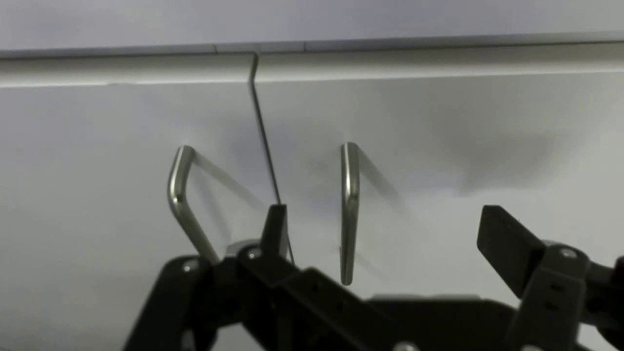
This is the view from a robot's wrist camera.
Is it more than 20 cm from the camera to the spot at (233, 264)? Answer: no
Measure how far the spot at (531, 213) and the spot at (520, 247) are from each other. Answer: approx. 8.9 cm
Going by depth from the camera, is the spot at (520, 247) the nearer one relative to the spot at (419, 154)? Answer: yes
